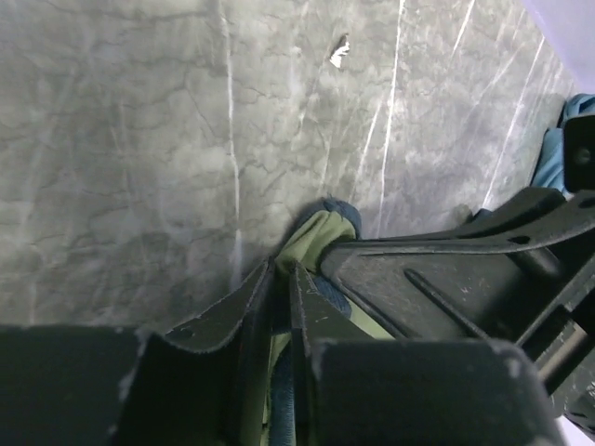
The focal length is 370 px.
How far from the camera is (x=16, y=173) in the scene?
0.087m

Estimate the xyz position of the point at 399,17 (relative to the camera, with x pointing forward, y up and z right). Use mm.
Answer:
(174, 100, 50)

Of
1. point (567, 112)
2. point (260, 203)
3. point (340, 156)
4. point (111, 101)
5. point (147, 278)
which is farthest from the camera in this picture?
point (567, 112)

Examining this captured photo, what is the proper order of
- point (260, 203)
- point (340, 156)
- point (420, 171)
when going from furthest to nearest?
point (420, 171)
point (340, 156)
point (260, 203)

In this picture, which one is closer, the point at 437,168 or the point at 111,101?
the point at 111,101

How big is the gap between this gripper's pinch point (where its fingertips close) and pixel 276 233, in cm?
1.5

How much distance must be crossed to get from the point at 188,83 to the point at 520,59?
304mm

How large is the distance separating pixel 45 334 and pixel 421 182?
0.228 m

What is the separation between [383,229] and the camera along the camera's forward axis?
214 mm

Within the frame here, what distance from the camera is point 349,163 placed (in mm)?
176

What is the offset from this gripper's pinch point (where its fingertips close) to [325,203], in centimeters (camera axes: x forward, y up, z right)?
(1.1, 2.7, 1.9)

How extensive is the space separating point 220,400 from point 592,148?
0.709ft

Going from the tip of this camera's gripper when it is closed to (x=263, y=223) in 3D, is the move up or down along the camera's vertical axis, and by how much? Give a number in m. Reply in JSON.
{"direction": "up", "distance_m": 0.018}

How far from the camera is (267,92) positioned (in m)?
0.132

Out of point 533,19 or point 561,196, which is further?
point 533,19

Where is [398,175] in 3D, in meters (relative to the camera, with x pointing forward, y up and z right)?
(0.210, 0.029, 0.059)

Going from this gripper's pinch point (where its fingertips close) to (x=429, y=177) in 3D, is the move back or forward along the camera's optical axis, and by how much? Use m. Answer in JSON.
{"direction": "forward", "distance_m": 0.090}

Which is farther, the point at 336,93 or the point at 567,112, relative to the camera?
the point at 567,112

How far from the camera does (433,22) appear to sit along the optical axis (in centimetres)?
19.5

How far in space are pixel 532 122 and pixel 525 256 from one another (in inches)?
11.68

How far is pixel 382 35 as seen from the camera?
16.8cm

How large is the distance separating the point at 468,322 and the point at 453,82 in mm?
158

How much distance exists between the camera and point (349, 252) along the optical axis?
14.6cm

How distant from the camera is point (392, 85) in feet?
0.606

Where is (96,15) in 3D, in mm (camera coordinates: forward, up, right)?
(90, 53, -50)

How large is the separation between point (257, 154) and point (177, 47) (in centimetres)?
4.5

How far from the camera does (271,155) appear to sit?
0.141m
